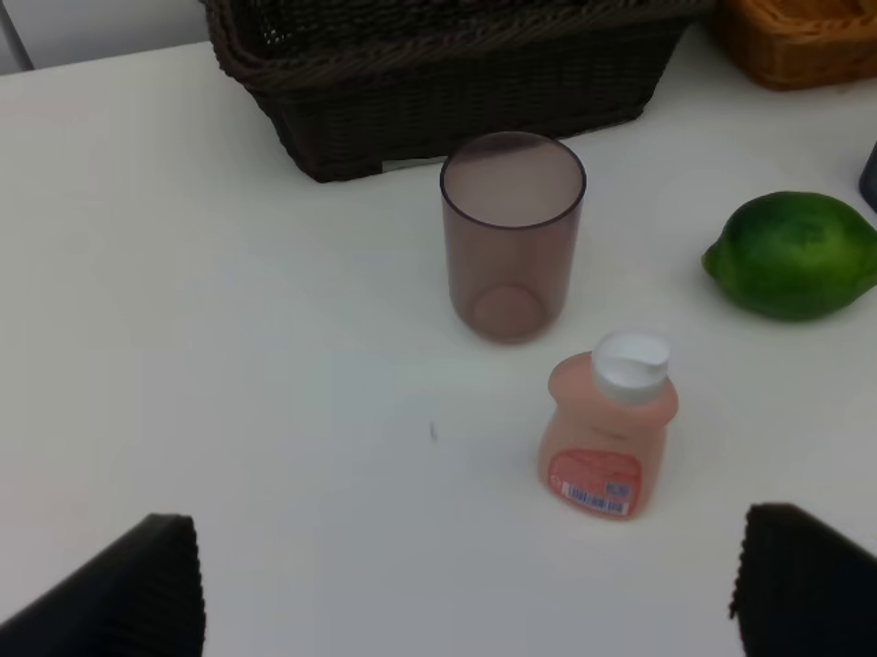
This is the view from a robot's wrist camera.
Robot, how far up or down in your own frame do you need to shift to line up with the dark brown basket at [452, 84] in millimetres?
19 millimetres up
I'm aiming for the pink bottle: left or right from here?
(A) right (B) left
(A) right
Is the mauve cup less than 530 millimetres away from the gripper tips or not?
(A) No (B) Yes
(B) Yes
